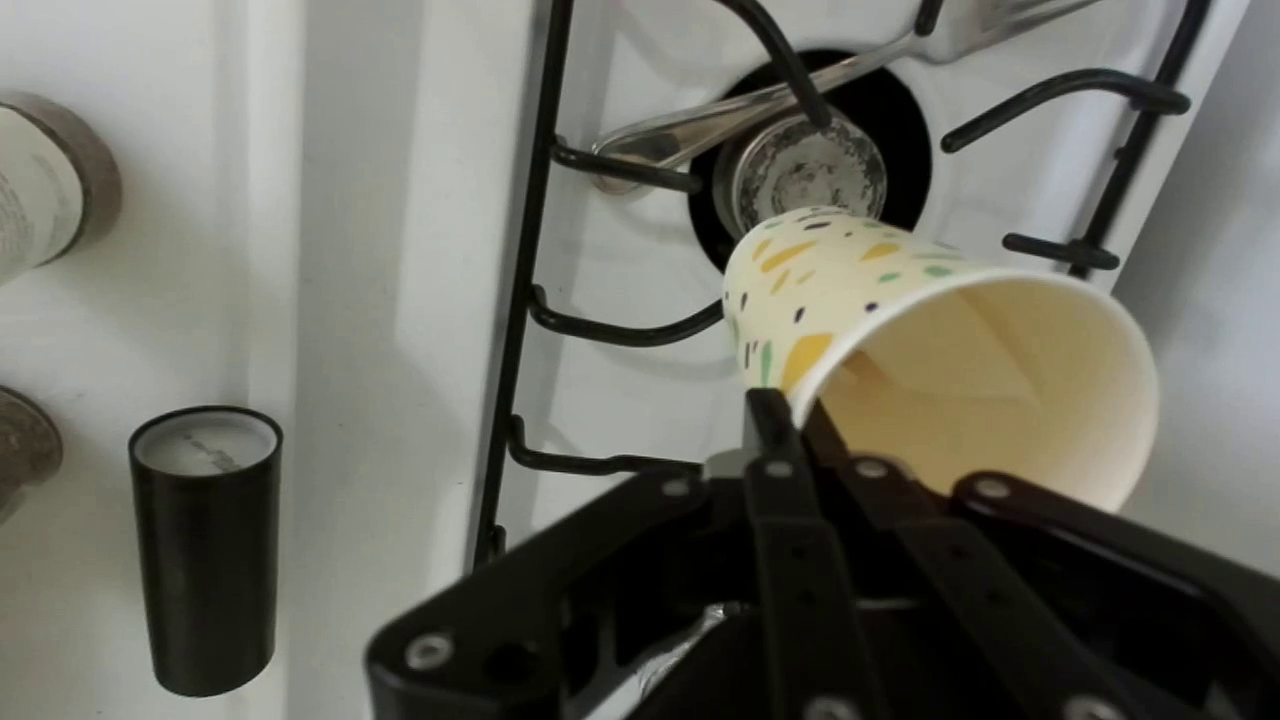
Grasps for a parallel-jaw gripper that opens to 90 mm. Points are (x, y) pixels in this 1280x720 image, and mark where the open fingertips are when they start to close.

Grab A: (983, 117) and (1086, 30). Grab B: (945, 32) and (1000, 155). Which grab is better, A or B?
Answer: B

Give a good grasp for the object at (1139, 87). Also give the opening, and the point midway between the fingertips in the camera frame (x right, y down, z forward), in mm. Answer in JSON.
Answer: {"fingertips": [[1027, 116], [1037, 29]], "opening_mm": 30, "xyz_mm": [141, -105, 268]}

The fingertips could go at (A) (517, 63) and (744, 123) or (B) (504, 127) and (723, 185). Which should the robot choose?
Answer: B

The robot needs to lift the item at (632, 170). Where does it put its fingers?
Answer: [[611, 192], [627, 114]]

